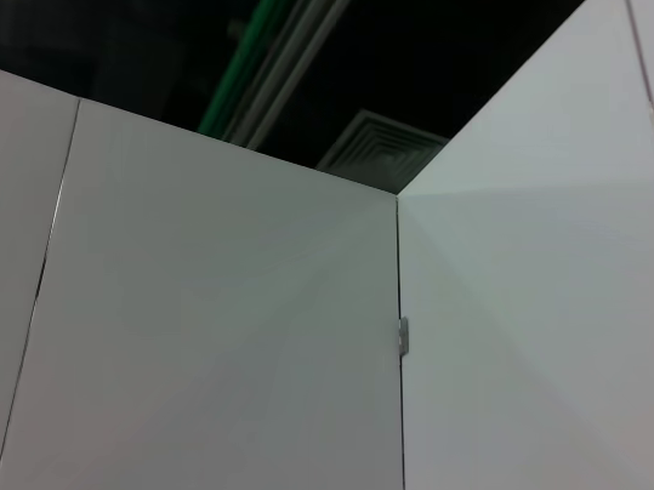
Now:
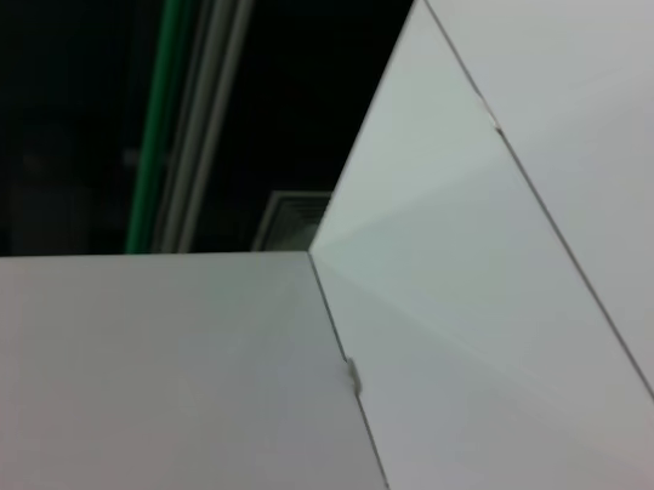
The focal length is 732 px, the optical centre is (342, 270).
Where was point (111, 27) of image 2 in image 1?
out of view
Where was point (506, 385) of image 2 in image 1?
[569, 413]
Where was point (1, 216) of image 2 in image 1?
[95, 46]
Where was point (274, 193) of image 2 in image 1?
[363, 111]
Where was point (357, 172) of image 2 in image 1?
[478, 134]
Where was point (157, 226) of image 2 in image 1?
[239, 106]
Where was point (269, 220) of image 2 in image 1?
[348, 136]
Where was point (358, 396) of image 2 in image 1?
[402, 357]
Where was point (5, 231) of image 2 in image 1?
[94, 62]
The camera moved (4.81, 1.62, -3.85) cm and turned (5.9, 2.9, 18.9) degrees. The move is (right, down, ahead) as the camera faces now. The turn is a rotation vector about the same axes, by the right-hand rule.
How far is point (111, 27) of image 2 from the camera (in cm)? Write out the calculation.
Same point in image 1: out of view, so can't triangulate
Depth by eye ≈ 207.4 cm
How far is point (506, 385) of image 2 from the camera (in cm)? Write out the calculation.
Same point in image 1: (569, 413)
Lens distortion: small
With the camera's turn undone = (569, 413) rotated by (-5.9, -2.9, -18.9) degrees = (580, 412)
Disparity in x = 580 − 506 = 74 px
Pixels from centre = 580 − 342 = 238 px
Depth = (focal length × move right − pixels from centre × move ahead) / disparity = (732 × 4.81 − 238 × (-3.85)) / 74 = (3520.92 − (-916.3)) / 74 = 4437.22 / 74 = 60.0 cm
